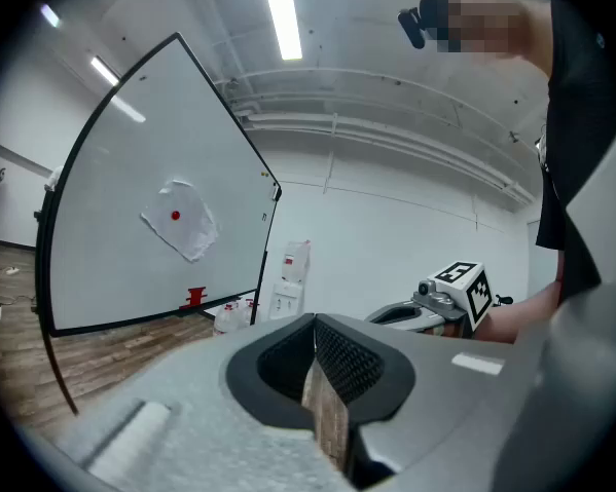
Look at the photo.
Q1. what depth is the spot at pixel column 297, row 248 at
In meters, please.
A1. About 1.72 m.

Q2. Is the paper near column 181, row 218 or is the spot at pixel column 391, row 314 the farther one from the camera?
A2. That's the paper near column 181, row 218.

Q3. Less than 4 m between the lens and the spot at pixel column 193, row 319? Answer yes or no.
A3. yes

